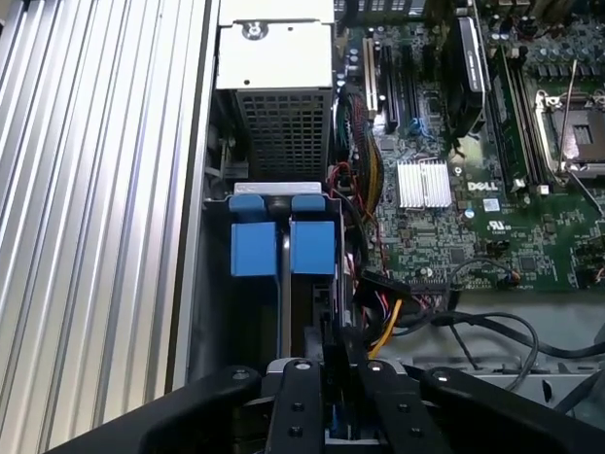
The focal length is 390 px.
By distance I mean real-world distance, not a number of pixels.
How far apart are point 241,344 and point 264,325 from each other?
0.024 meters

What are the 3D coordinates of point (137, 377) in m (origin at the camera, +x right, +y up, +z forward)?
(-0.140, -0.128, 0.322)

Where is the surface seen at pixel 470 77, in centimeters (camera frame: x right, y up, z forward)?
(13.2, 11.8, 30.2)

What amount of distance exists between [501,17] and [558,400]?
0.368 meters

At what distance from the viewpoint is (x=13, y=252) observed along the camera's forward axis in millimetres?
360

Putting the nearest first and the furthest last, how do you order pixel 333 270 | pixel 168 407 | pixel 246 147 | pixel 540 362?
pixel 168 407 < pixel 333 270 < pixel 246 147 < pixel 540 362

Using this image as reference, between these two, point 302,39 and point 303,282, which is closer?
point 303,282

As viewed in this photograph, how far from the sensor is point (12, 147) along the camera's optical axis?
0.397 m

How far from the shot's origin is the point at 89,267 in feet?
1.159

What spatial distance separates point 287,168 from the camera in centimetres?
29.4

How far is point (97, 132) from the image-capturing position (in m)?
0.402

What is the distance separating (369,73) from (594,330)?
0.303 meters

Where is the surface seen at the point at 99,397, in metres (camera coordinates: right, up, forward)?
(-0.170, -0.143, 0.317)

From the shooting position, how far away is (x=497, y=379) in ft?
0.715

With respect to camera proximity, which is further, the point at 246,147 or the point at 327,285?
the point at 246,147

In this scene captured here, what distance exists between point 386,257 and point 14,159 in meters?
0.385

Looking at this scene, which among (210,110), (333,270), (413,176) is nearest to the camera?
(333,270)

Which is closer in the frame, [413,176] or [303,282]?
[303,282]

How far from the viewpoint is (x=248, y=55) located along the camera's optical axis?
0.705 ft

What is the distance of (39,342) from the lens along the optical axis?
332 millimetres

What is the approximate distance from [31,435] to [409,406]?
0.353 meters

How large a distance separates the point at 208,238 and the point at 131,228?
20.4 cm

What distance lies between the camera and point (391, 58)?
1.280 ft
